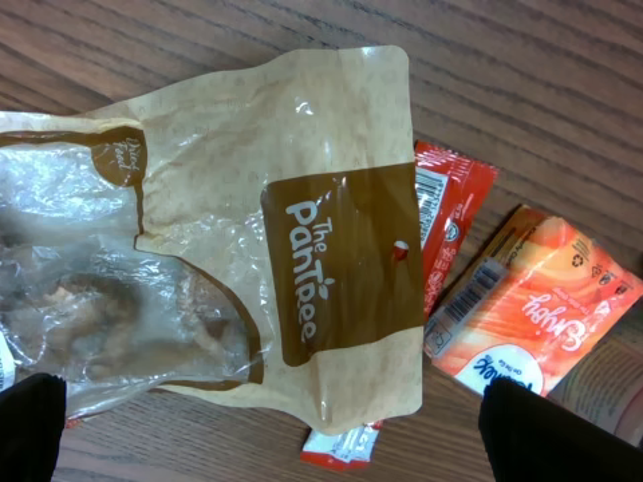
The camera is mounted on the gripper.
### Planning a pinch grasp: is the orange packet at x=539, y=299 narrower than the 4 cm finger gap?
A: No
B: Yes
A

### What depth would a depth sensor at the camera report for the orange packet at x=539, y=299?
A: 9.7 cm
B: 5.6 cm
C: 16.6 cm
D: 28.5 cm
C

